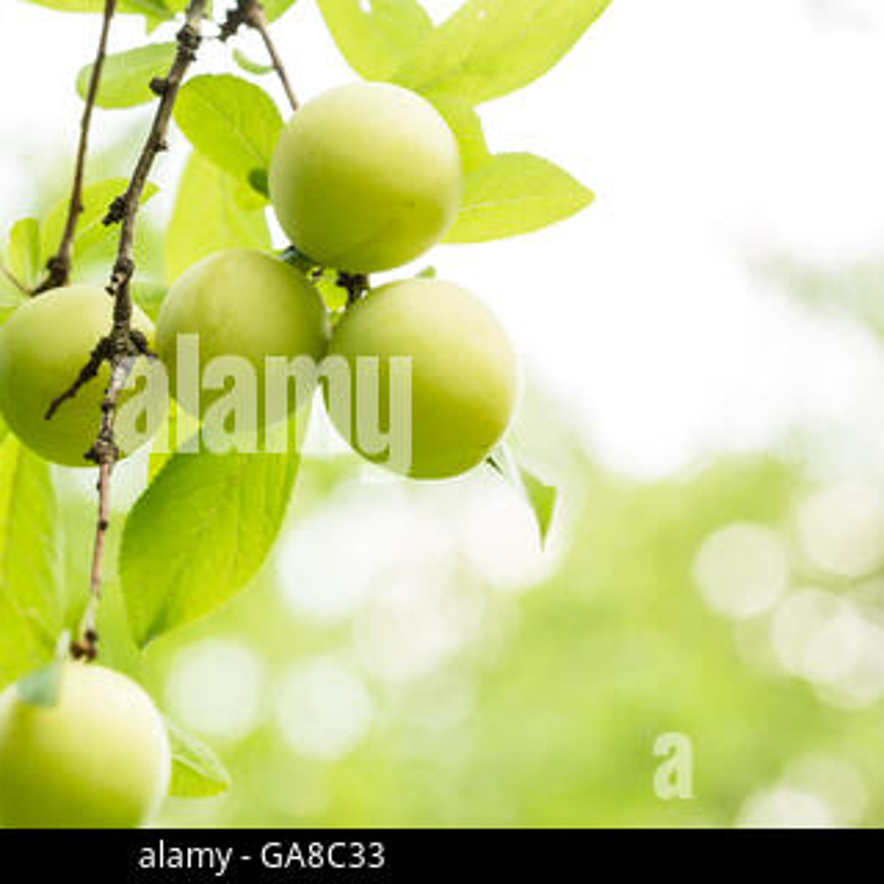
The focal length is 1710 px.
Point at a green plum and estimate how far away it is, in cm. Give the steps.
Pixel: (435, 379)
Endpoints: (379, 288), (465, 471)
Size in pixels = √((465 − 379)² + (471 − 288)²) = 202 px
Actual size ≈ 3.3 cm
Depth = focal length × actual size / size in pixels = 1710 × 3.3 / 202 = 27.9 cm
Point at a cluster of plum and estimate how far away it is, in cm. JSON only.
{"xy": [252, 310], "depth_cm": 28.1}
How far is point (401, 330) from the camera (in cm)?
27.6
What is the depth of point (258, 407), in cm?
28.8
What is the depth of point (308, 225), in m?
0.29
